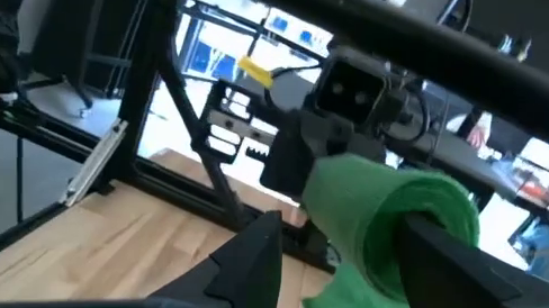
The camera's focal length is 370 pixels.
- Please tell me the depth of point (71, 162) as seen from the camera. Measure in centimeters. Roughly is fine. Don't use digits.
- sixty-seven centimetres
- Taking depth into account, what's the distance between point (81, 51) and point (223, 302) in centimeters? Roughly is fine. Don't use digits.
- two hundred ninety centimetres
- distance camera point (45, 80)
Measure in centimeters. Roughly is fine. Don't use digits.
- two hundred sixty-six centimetres
